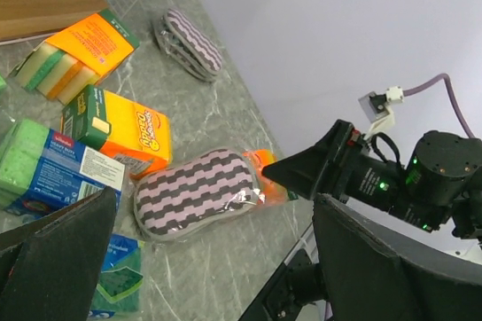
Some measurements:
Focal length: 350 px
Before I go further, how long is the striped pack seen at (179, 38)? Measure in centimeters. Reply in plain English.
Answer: The true length of the striped pack seen at (179, 38), not its pixel size, is 15.0 cm.
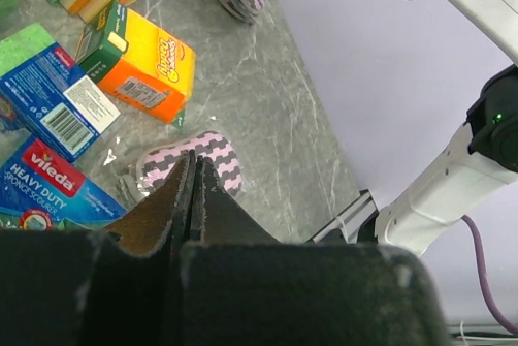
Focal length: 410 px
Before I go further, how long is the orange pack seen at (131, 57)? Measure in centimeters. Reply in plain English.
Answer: The true length of the orange pack seen at (131, 57), not its pixel size, is 13.9 cm.
